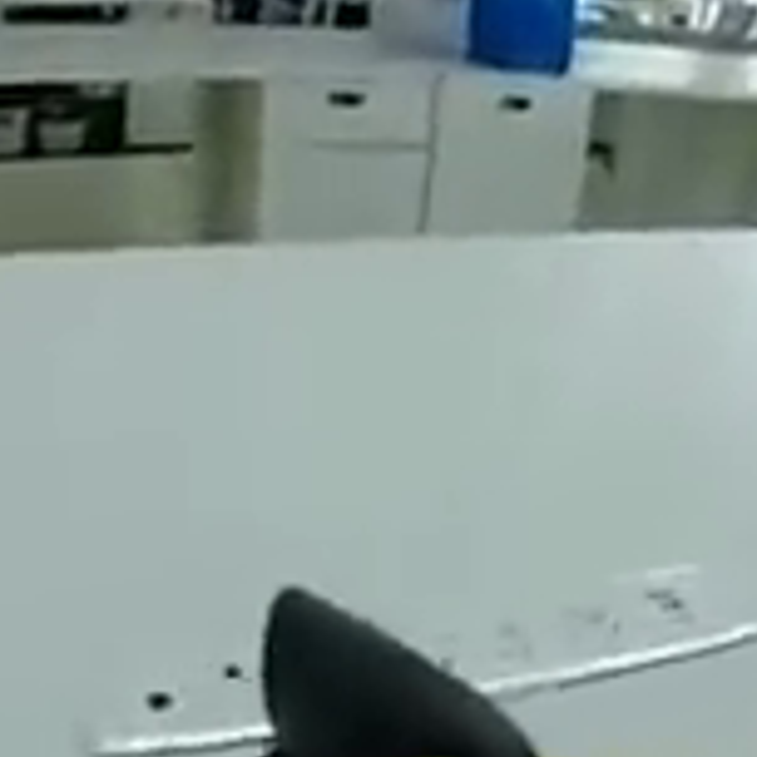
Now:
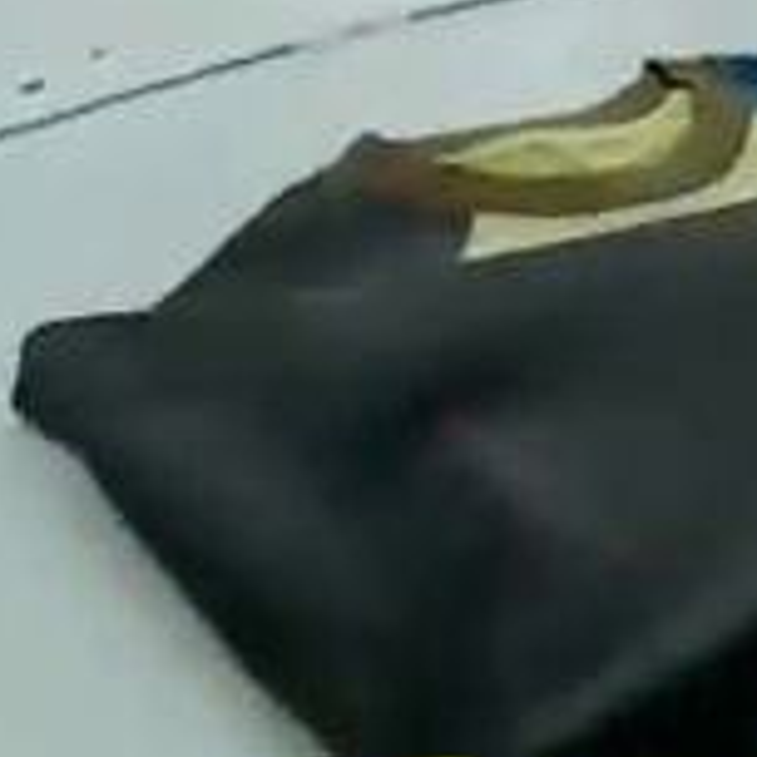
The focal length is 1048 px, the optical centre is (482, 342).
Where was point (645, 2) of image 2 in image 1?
out of view
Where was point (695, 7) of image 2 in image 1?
out of view
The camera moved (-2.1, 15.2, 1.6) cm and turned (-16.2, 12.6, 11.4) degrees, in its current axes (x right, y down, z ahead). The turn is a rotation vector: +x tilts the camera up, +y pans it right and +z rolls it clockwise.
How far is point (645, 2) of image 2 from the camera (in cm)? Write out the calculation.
Match in image 1: out of view, so can't triangulate
Depth by eye ≈ 43.3 cm
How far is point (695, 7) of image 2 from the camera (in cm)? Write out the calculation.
Match in image 1: out of view, so can't triangulate
Depth by eye ≈ 43.4 cm
